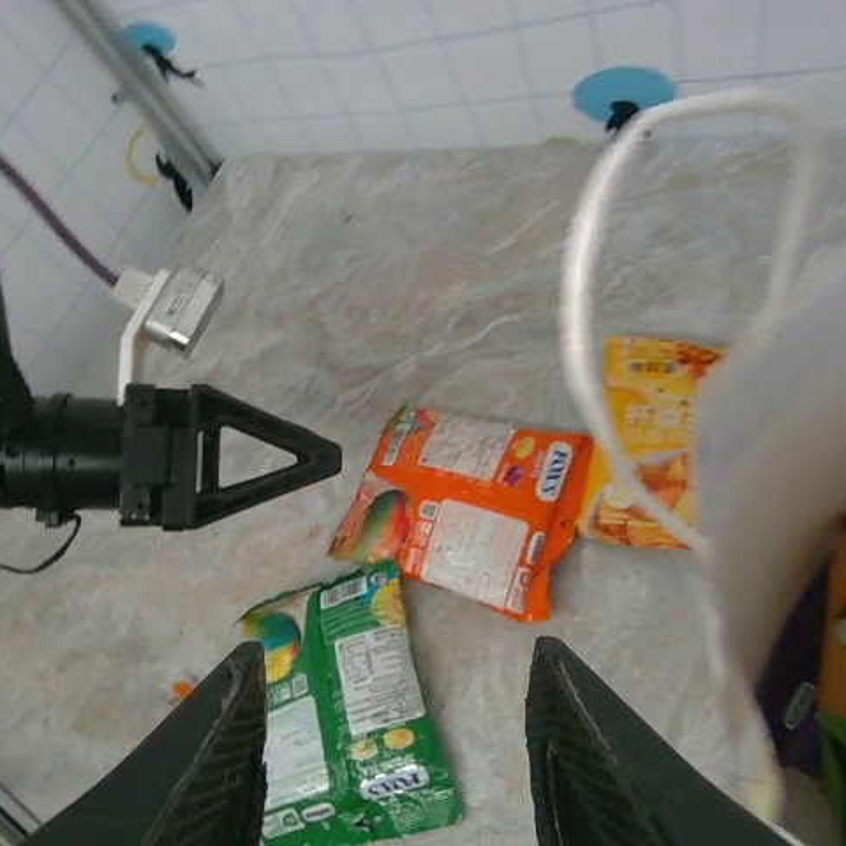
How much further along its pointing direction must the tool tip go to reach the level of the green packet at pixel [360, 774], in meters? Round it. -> 0.21 meters
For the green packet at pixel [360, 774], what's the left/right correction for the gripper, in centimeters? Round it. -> Left 2 centimeters
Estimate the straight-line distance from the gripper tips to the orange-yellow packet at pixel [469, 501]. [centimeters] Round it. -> 38 centimeters
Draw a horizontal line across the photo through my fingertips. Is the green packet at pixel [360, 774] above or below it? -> Below
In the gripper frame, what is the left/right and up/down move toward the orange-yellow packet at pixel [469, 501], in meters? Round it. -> Right 0.05 meters and down 0.18 meters
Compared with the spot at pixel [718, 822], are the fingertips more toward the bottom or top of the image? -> Top
